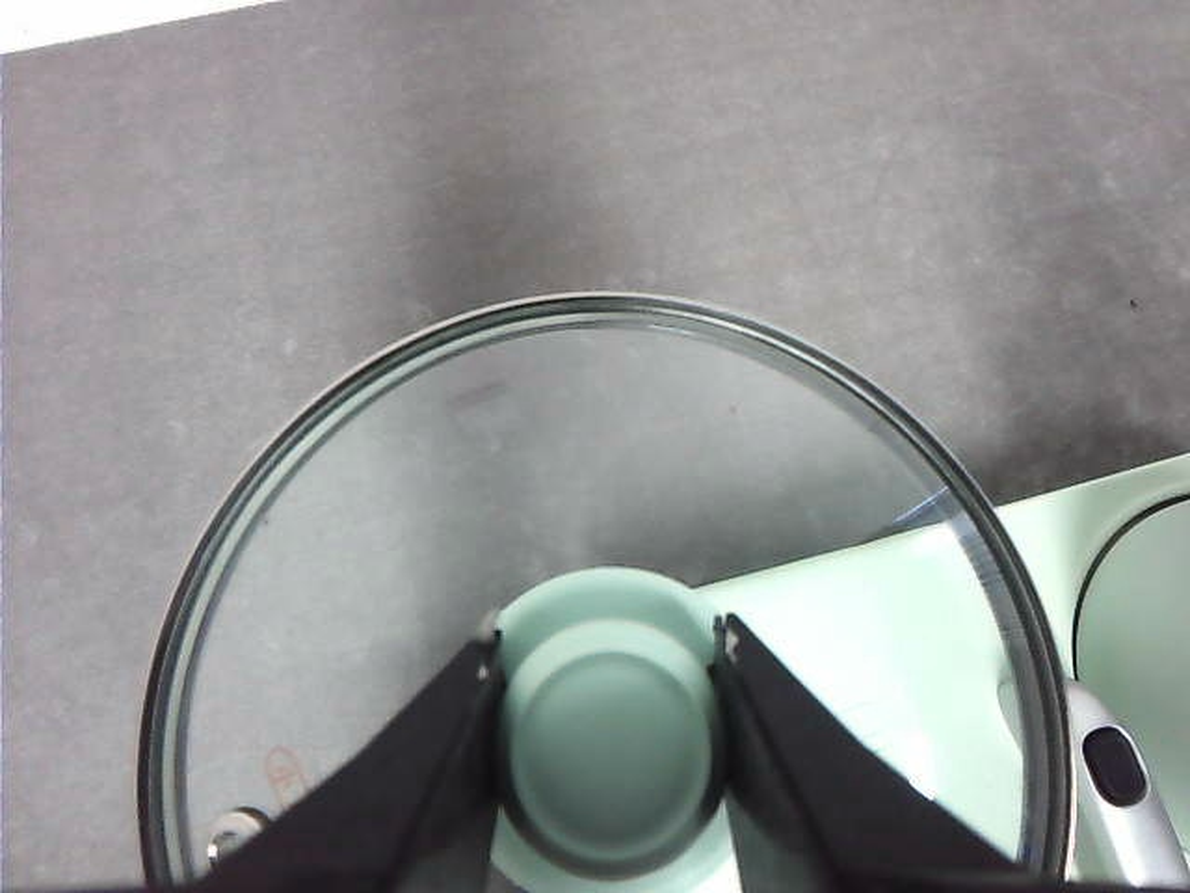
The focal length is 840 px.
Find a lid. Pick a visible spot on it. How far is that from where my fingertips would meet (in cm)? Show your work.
Where the fingertips would meet: pixel (615, 650), depth ≈ 12.3 cm
Lid: pixel (534, 441), depth ≈ 40.2 cm
Ahead = object depth - fingertip depth = 40.2 - 12.3 = 27.9 cm
Right of the fingertips ≈ -3.6 cm
Down from the fingertips ≈ -3.2 cm
Total distance = √(ahead² + right² + down²) = √(27.9² + (-3.6)² + (-3.2)²) = 28.3 cm
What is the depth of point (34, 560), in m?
0.39
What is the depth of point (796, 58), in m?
0.48
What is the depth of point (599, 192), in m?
0.45
